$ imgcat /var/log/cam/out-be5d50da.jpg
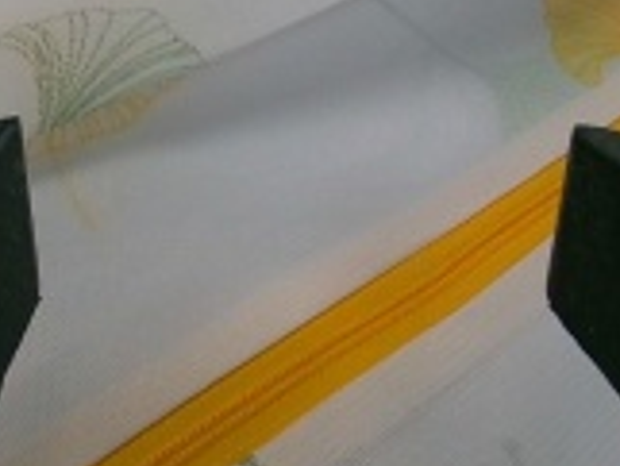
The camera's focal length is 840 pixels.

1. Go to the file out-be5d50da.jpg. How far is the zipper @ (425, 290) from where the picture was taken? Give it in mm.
150 millimetres.
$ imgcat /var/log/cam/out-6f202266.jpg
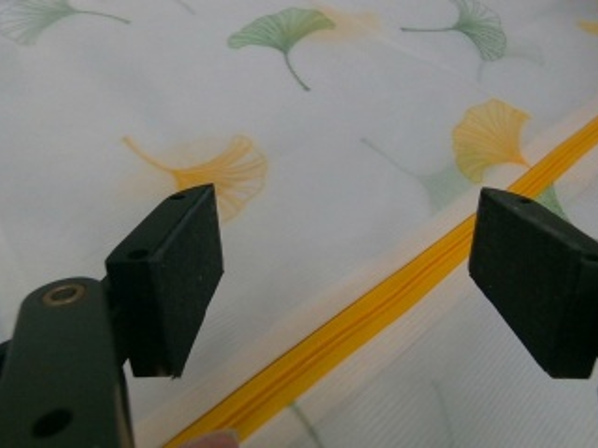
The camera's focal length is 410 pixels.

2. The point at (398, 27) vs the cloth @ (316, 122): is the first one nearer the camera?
No.
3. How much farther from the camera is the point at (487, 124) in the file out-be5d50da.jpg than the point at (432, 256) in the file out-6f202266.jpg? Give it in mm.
28 millimetres.
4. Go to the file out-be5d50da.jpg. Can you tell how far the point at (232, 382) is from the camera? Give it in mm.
134 millimetres.
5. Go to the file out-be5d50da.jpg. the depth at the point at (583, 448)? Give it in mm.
141 millimetres.
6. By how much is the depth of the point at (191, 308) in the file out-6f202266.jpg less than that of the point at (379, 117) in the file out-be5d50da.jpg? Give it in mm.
85 millimetres.
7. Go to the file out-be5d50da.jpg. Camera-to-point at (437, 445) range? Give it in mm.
136 millimetres.
